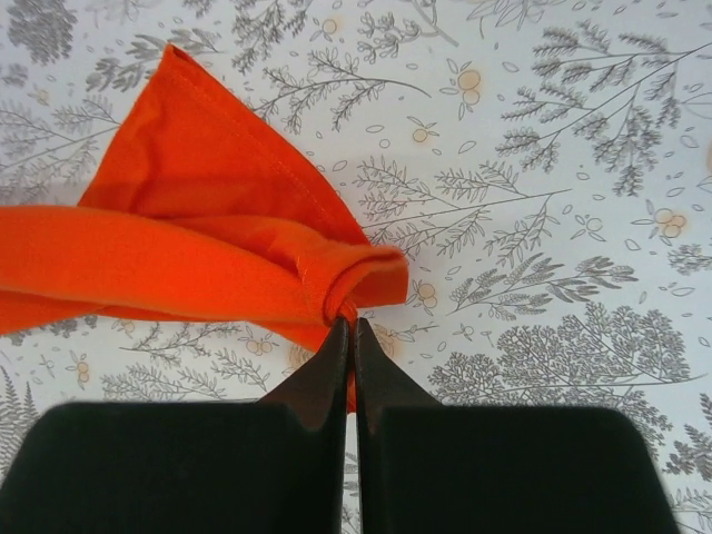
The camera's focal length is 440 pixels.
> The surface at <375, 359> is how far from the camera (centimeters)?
I'd estimate 10.4 cm.
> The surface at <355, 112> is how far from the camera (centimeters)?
Approximately 27.5 cm.
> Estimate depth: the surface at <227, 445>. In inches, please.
1.3 in.
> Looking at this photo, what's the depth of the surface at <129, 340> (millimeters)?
The camera is 332 mm from the surface at <129, 340>.
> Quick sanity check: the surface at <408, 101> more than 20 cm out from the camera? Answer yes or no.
Yes.
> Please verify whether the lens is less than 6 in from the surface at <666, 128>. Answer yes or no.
No.
